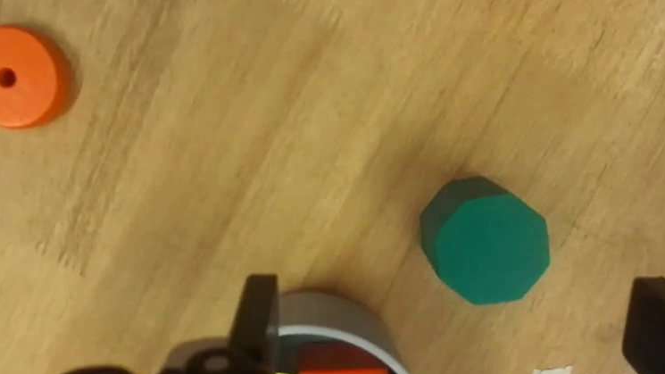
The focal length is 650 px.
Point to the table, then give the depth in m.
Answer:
(202,130), 0.249 m

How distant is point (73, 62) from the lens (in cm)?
24.6

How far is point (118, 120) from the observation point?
24.9 centimetres

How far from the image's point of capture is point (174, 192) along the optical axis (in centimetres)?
25.3

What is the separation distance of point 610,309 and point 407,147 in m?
0.103

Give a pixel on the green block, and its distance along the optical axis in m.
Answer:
[488, 244], 0.214 m

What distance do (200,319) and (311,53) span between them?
4.45 inches

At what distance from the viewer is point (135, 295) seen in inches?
10.20

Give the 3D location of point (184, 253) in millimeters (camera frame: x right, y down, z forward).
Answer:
(-58, 27, 256)

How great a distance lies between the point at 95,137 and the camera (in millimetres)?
250

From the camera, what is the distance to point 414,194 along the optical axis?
25.1 cm

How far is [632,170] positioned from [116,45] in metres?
0.198

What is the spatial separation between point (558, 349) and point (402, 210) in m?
0.085

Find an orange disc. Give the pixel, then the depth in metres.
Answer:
(12, 82), 0.243 metres

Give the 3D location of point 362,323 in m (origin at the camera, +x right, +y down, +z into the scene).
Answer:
(0.010, 0.047, 0.223)

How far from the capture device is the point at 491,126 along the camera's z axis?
0.247 metres

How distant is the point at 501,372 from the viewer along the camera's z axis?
262mm
